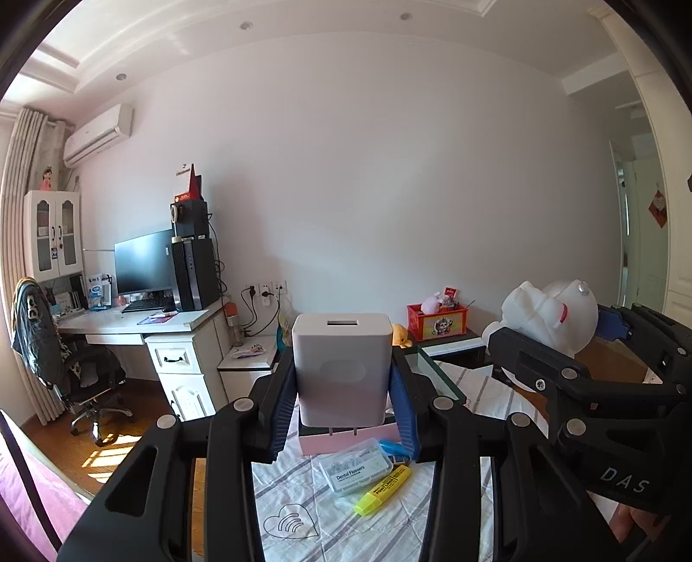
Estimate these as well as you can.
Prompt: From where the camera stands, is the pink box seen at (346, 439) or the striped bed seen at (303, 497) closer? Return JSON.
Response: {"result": "striped bed"}

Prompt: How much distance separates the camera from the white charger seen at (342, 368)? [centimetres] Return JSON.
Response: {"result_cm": 10}

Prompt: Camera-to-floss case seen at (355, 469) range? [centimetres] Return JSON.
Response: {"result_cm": 29}

